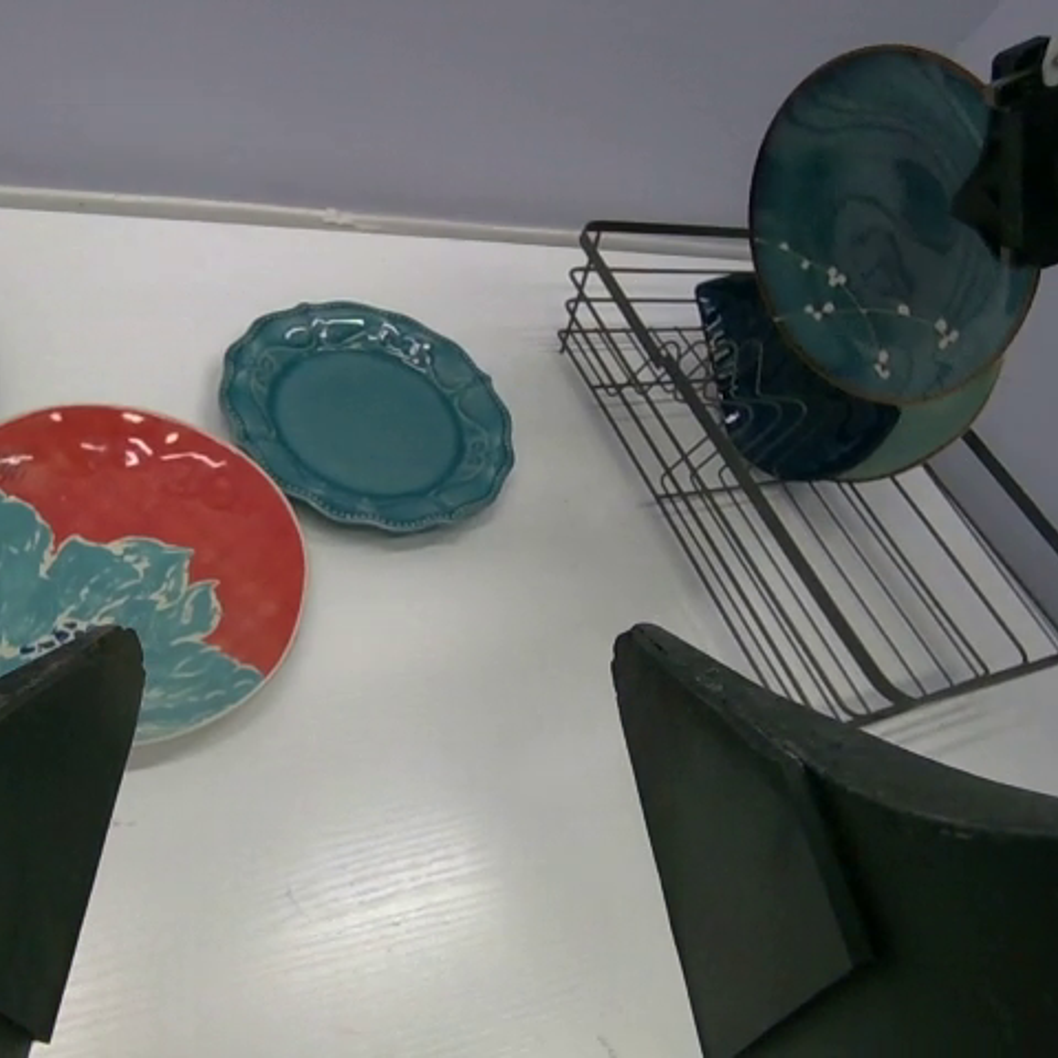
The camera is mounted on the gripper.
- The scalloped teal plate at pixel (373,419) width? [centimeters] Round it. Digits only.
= 20
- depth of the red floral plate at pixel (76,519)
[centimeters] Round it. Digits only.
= 48
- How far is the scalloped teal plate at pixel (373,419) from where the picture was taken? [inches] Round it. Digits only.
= 23
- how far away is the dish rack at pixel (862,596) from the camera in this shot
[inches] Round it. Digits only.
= 26
